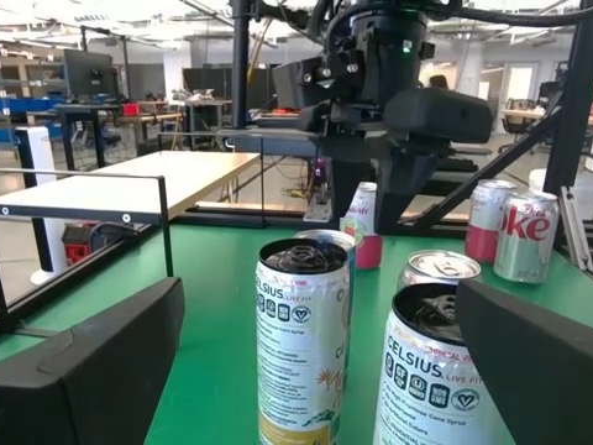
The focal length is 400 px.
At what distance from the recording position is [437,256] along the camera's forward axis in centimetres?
32.9

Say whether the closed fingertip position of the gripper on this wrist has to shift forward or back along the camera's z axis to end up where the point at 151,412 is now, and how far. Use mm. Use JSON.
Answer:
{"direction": "back", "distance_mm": 24}

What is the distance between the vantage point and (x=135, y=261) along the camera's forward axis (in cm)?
61.6

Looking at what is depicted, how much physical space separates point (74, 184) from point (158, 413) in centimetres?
27.2

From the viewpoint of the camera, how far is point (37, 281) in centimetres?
233.7

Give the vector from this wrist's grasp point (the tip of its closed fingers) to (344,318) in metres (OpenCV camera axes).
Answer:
(0.021, 0.037, 0.128)

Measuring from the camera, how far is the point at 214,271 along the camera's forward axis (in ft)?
1.922

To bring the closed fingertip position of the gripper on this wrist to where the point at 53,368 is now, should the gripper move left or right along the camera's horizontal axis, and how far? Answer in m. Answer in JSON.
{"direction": "left", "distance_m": 0.043}

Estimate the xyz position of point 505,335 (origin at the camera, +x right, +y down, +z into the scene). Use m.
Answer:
(0.046, 0.025, 0.088)

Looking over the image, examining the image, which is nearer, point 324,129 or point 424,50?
point 424,50

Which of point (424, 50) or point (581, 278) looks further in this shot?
point (581, 278)

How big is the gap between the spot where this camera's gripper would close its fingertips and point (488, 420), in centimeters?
11.0

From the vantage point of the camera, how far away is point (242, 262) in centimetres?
61.7

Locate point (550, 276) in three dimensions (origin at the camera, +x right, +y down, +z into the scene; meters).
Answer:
(0.373, 0.079, 0.594)

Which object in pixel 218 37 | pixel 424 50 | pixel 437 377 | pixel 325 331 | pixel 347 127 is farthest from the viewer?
pixel 218 37

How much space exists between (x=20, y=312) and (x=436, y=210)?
671mm

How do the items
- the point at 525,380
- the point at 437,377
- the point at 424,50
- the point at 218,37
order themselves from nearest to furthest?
1. the point at 525,380
2. the point at 437,377
3. the point at 424,50
4. the point at 218,37

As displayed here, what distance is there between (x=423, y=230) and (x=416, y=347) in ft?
2.022

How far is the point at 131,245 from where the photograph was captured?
673 mm

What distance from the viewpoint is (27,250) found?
2763 millimetres

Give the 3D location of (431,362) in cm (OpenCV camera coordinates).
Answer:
(5.4, 5.7, 16.2)

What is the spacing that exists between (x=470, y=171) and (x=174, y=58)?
13.746 ft

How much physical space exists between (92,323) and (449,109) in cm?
22.5

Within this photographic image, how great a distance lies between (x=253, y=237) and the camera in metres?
0.722

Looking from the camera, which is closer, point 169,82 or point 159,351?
point 159,351

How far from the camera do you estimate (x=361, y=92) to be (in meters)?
0.290

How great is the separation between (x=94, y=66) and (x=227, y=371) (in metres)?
4.572
